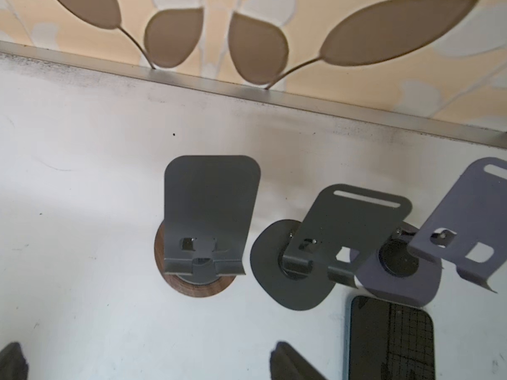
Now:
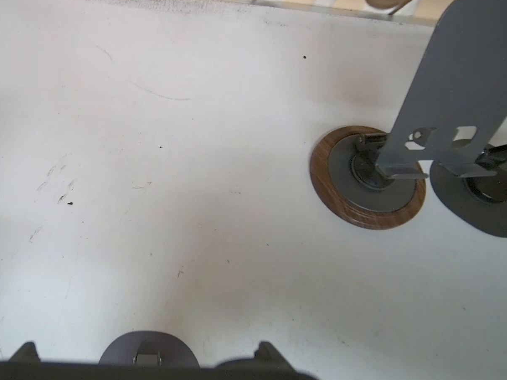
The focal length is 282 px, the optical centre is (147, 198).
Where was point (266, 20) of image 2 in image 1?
[149, 96]
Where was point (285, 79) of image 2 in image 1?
[152, 155]
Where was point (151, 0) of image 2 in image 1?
[57, 72]
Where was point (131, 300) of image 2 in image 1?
out of view
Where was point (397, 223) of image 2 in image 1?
[209, 294]
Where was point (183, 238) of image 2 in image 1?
[44, 296]
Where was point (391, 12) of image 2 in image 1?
[266, 87]
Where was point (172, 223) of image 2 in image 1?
[38, 282]
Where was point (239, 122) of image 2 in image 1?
[107, 194]
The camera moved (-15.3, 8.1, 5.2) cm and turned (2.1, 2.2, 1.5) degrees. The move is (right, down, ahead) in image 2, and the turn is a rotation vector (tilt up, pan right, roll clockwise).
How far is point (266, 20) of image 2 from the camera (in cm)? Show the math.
Match in image 1: (149, 96)
Lens distortion: small, but non-square pixels can throw off triangulation
Depth ≈ 32.9 cm
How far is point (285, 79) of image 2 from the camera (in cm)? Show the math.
Match in image 1: (152, 155)
Lens distortion: small, but non-square pixels can throw off triangulation
Depth ≈ 29.9 cm
